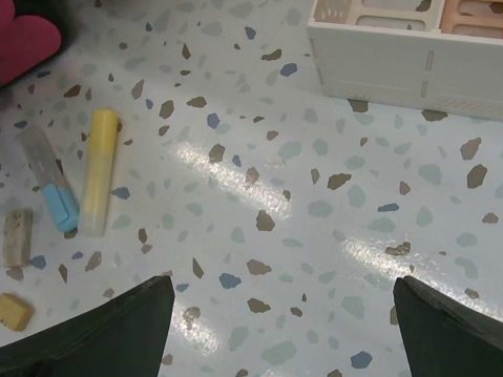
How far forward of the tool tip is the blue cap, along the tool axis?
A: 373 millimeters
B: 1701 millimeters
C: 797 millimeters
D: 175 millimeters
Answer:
D
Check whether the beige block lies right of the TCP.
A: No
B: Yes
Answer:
A
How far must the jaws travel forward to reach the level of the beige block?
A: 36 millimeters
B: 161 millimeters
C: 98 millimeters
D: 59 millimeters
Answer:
B
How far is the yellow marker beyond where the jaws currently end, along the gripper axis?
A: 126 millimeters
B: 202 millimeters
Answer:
B
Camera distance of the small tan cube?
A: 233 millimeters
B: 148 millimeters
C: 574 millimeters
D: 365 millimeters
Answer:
D
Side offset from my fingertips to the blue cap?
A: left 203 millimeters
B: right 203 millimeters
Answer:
A
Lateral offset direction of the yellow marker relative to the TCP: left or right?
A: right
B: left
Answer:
B
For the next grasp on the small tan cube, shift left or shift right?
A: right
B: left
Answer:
B
